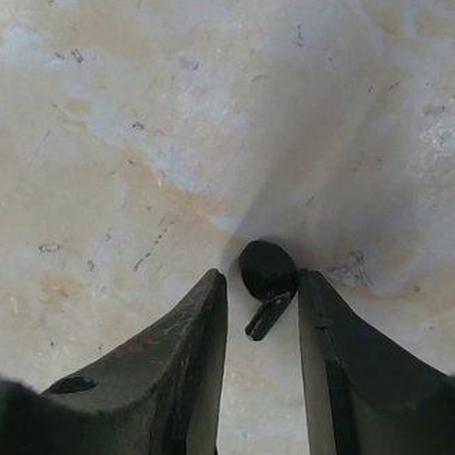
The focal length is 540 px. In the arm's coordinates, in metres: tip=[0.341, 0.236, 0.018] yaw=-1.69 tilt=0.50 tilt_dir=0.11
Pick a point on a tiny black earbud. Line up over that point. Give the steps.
Tiny black earbud: at (268, 268)
Spot straight below the gripper: (265, 279)
Error right in the image ~ 0.001 m
Error up in the image ~ 0.004 m
Image right, in the arm's axes = (cos(yaw), sin(yaw)) = (cos(-1.69), sin(-1.69)) = (-0.119, -0.993)
Image up, in the arm's axes = (-sin(yaw), cos(yaw)) = (0.993, -0.119)
Move = error right * image right + error up * image up = 0.001 * (-0.119, -0.993) + 0.004 * (0.993, -0.119) = (0.004, -0.001) m
Target = tip + move = (0.341, 0.236) + (0.004, -0.001) = (0.345, 0.235) m
Distance to move = sqrt(0.004**2 + (-0.001)**2) = 0.004 m
Lined up before the move (within 0.02 m)? 0.004 < 0.02, so yes
